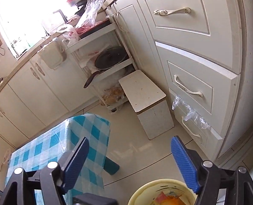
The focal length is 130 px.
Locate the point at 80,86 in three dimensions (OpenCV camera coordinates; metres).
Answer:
(-0.412, -0.146, 1.122)

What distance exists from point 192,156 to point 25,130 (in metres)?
1.66

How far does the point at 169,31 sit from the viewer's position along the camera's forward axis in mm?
293

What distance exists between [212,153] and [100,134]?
1.655 ft

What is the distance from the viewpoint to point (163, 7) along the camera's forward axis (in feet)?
0.79

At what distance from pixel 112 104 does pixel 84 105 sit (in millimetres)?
374

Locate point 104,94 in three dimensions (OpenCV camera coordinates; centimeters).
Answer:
(-16.7, -6.0, 99.4)

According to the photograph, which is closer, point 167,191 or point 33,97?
point 167,191

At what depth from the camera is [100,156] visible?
1.773 feet

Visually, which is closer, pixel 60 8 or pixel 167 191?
pixel 167 191

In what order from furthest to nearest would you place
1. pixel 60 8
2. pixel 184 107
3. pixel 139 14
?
pixel 60 8
pixel 184 107
pixel 139 14

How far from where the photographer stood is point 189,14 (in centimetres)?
18.6

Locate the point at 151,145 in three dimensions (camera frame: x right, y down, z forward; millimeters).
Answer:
(140, 250, 710)

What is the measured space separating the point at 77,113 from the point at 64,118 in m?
0.15

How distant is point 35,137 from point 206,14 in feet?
5.80

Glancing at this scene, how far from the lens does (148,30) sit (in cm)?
41.8

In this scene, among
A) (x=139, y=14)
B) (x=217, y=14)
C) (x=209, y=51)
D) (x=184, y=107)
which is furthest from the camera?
(x=184, y=107)

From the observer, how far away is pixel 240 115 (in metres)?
0.24

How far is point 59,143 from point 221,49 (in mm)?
500

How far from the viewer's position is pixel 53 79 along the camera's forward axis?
1.00 meters

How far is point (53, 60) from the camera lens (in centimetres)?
82.6

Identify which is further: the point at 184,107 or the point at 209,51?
the point at 184,107

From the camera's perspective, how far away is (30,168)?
35.3 centimetres
